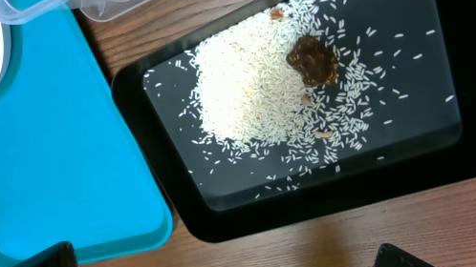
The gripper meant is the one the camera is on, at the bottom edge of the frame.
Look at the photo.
side-to-side offset of the big teal serving tray at x=36, y=154 from fingertips
A rough figure will do.
=> 21 cm left
If the gripper were to line up with the black tray at x=443, y=147, would it shift left or right?
=> Right
In this picture, how far from the camera is the black tray at x=443, y=147? A rough figure will do.
=> 27 cm
